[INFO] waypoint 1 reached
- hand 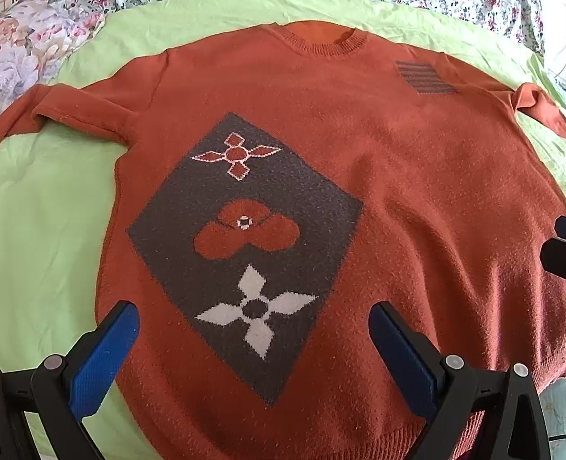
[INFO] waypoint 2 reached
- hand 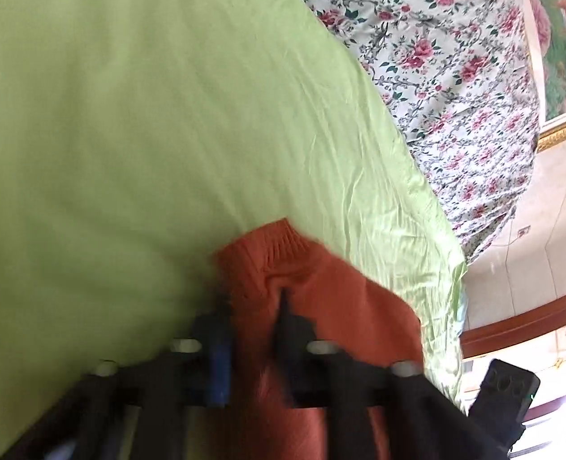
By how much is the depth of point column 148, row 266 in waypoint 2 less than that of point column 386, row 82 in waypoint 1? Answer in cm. 20.7cm
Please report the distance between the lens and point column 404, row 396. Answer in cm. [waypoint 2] about 6.1cm
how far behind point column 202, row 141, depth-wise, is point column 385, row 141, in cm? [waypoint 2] about 22.5cm
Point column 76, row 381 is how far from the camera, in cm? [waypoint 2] about 6.4cm
